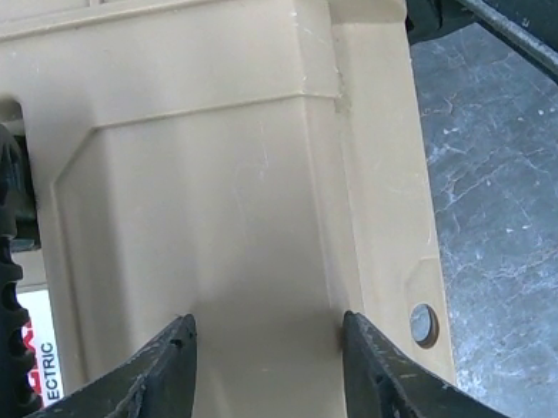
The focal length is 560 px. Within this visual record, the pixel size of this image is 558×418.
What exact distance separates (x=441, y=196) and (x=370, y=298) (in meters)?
0.21

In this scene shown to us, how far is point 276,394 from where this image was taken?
0.489 ft

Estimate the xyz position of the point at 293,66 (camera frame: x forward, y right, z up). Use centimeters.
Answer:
(15.2, 0.4, 3.8)

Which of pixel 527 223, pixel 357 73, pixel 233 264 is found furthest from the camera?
pixel 527 223

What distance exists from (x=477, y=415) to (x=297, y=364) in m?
0.07

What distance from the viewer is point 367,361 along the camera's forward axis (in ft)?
0.36

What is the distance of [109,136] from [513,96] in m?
0.29

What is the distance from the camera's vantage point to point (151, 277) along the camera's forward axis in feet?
0.51

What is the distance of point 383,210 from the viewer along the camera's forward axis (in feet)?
0.58

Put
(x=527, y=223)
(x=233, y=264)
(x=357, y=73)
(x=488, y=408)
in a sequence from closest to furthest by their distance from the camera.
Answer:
(x=488, y=408) < (x=233, y=264) < (x=357, y=73) < (x=527, y=223)

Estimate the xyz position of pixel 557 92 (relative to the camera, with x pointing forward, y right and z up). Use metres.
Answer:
(0.362, 0.177, 0.074)

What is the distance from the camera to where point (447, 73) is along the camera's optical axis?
367 mm

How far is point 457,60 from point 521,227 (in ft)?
0.38

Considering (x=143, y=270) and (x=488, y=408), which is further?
(x=143, y=270)

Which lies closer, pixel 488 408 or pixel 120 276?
pixel 488 408

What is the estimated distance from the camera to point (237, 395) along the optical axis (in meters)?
0.15

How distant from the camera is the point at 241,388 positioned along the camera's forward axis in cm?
15.0

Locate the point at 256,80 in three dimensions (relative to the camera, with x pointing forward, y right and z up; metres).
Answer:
(0.153, -0.006, 0.034)

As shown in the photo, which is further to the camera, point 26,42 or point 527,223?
point 527,223

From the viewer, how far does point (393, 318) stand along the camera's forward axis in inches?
6.93

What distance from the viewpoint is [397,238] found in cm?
17.9

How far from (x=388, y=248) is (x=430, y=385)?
0.09 meters

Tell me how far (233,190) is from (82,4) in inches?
2.62
